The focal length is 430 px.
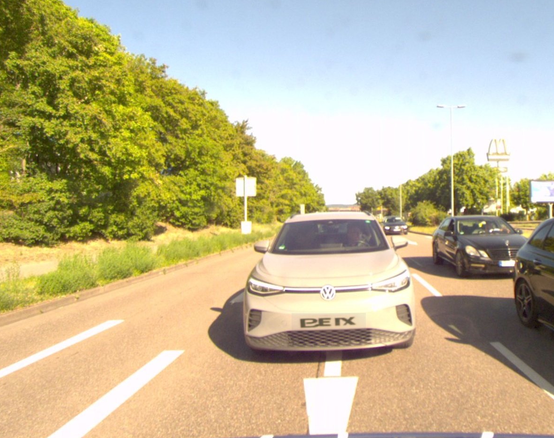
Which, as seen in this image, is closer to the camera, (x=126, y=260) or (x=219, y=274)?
(x=126, y=260)

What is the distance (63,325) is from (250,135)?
127ft

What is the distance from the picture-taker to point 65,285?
913 cm

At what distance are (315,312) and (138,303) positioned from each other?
635 centimetres

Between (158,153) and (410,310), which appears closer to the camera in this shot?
(410,310)

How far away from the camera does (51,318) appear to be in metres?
8.61

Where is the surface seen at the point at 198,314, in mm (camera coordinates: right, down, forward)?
(-1325, 1711, 8054)

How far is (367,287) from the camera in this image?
429cm

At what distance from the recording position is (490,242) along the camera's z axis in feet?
31.3

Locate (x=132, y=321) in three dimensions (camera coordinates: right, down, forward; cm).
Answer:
(-239, 176, 787)

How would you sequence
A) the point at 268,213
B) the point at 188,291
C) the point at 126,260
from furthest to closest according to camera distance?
the point at 268,213
the point at 126,260
the point at 188,291

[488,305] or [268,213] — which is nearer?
[488,305]

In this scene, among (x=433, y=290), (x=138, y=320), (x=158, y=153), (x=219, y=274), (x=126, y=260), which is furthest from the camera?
(x=158, y=153)

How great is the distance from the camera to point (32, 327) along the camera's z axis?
315 inches

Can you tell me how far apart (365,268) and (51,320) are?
630 centimetres

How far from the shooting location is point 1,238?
50.6 feet

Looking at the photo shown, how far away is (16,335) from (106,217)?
41.4 ft

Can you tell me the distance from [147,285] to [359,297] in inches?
355

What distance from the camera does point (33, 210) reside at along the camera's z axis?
1557 centimetres

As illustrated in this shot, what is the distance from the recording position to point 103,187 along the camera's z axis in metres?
18.7

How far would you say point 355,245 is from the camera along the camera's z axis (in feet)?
17.8

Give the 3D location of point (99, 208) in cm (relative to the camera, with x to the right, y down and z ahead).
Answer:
(-719, -46, 1936)

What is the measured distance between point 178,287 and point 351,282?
25.9 ft
